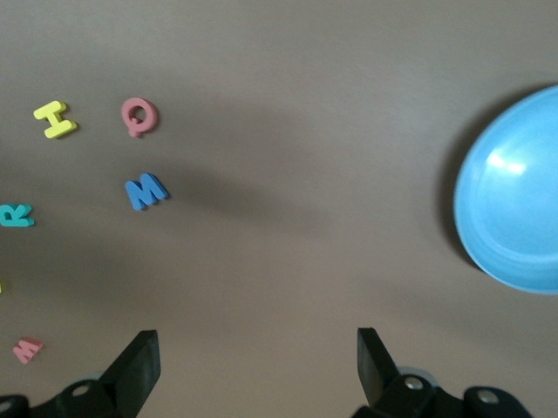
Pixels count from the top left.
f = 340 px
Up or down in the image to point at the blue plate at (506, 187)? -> up
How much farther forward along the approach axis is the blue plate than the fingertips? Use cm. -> 16.8
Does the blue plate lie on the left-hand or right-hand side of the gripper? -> right
